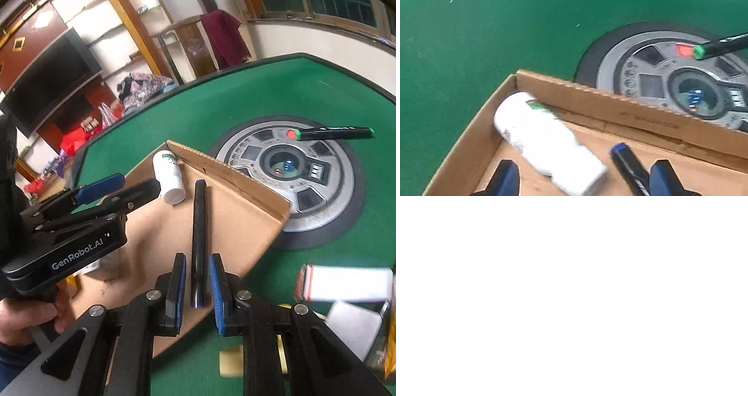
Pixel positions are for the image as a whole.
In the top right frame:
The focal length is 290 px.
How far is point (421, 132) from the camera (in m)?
0.205
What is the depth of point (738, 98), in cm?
26.2
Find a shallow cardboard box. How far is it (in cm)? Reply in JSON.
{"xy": [727, 150], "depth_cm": 19.0}
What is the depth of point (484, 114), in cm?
18.1
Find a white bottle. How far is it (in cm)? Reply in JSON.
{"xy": [549, 145], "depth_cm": 17.2}
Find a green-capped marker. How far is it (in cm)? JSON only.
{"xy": [727, 44], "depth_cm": 30.7}
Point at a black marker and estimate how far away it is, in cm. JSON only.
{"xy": [633, 173], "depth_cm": 18.1}
